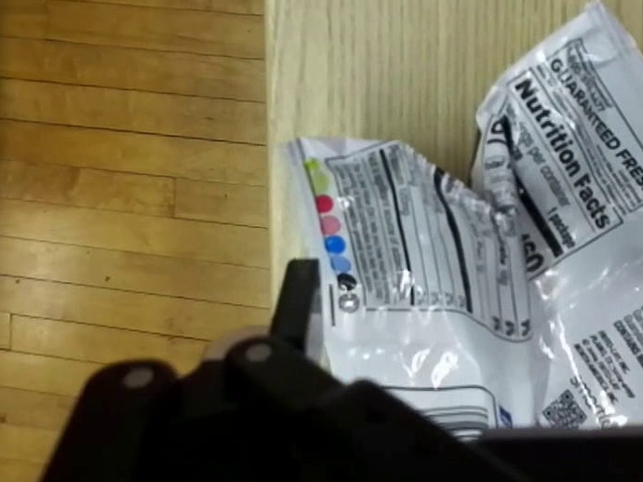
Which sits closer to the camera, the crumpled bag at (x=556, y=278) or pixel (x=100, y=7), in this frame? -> crumpled bag at (x=556, y=278)
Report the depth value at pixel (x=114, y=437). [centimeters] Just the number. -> 9.6
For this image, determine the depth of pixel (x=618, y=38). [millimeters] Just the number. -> 153
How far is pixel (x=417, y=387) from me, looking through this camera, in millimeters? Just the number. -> 174
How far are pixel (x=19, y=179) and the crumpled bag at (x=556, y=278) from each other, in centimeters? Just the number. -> 100.5
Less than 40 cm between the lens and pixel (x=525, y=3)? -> Yes
